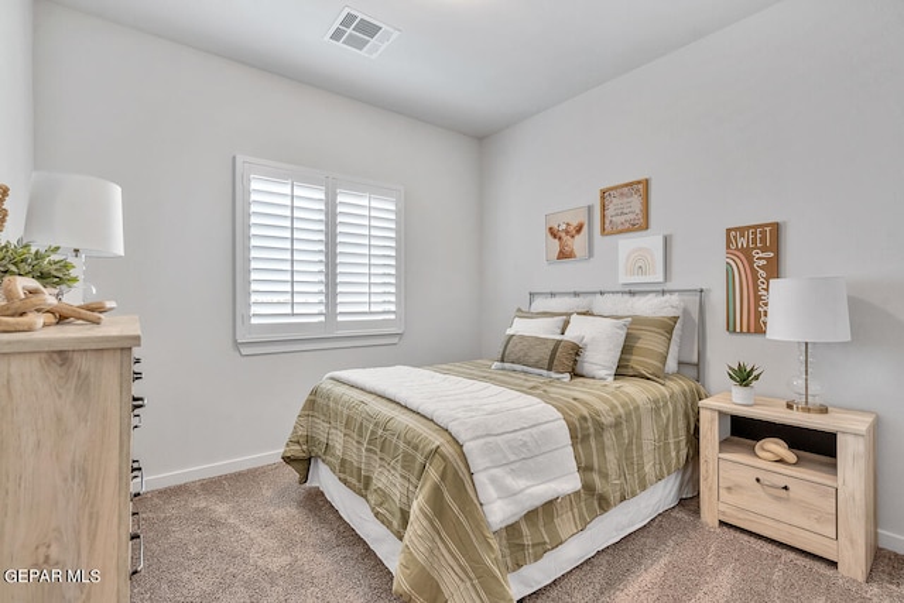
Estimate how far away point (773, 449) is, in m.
2.115
